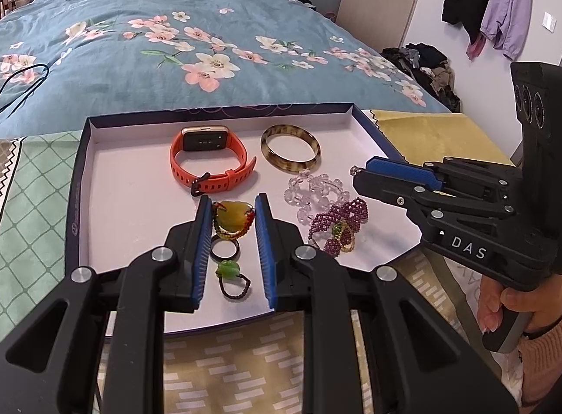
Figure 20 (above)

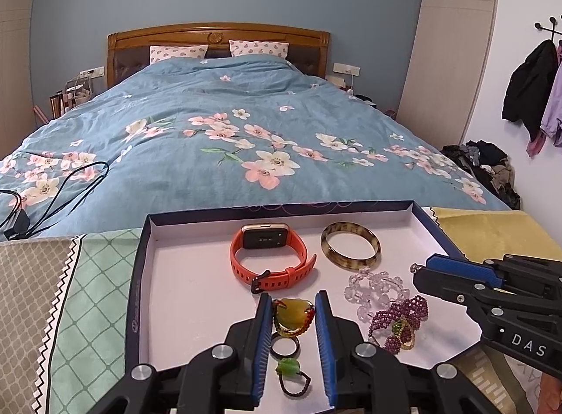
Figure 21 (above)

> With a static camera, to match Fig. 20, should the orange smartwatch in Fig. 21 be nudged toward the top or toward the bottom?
Toward the top.
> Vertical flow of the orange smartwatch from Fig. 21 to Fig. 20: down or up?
Up.
